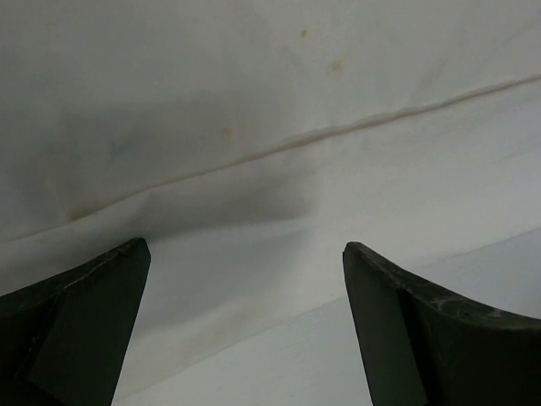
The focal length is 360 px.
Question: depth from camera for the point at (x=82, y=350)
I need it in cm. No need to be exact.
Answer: 9 centimeters

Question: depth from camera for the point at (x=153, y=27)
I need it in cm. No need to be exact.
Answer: 11 centimeters

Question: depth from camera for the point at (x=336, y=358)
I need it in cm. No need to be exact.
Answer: 27 centimeters

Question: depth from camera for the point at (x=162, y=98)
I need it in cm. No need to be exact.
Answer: 12 centimeters

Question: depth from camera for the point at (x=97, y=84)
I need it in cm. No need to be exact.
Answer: 11 centimeters

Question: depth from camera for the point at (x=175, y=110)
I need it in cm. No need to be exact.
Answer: 13 centimeters

